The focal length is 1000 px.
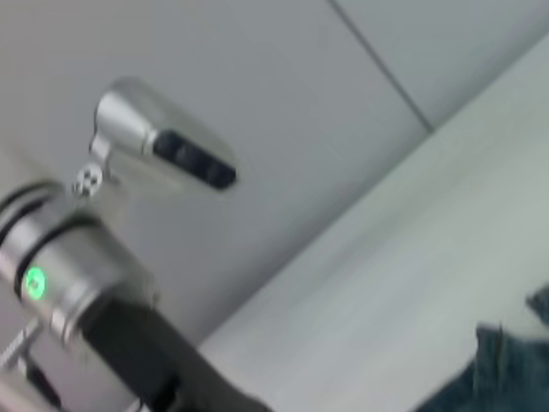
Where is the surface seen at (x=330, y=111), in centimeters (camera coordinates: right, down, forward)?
(4.8, -8.2, 86.3)

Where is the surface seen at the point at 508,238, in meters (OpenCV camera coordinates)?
(0.149, 0.021, 0.627)

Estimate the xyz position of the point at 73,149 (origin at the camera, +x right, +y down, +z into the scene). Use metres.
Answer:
(-0.158, -0.046, 0.814)

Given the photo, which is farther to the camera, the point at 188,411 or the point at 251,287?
the point at 251,287

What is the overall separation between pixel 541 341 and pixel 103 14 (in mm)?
457

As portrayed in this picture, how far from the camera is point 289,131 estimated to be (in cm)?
85.7

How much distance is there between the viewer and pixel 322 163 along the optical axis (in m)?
0.87

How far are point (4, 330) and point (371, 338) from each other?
35.3 cm

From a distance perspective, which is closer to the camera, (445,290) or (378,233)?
(445,290)

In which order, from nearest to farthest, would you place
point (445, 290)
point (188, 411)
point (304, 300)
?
1. point (188, 411)
2. point (445, 290)
3. point (304, 300)

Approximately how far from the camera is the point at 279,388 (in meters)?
0.69

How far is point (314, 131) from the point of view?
86.3cm

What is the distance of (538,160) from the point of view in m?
0.69

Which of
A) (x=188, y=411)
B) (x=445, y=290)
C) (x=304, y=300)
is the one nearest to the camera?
(x=188, y=411)

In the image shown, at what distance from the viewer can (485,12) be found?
876 mm

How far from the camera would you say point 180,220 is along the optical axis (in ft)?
2.79

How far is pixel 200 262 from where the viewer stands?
0.86m

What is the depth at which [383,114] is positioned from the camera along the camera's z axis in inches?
34.49

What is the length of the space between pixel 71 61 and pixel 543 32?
0.42 meters

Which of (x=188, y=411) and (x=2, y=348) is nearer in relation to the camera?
(x=188, y=411)

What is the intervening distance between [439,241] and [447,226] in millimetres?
15

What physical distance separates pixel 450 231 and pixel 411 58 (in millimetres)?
231

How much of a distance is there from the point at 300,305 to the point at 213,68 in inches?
8.28
